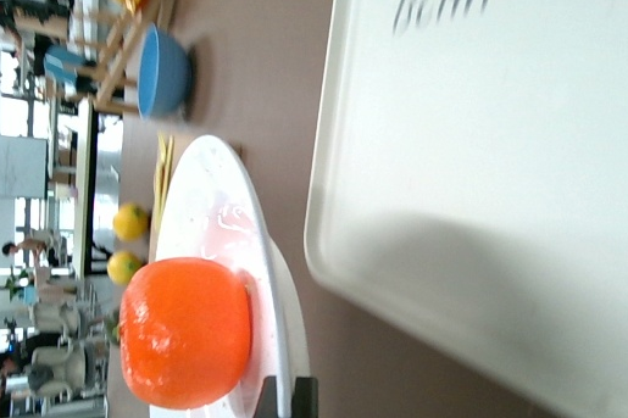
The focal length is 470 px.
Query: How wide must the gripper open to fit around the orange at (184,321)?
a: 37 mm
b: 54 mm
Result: b: 54 mm
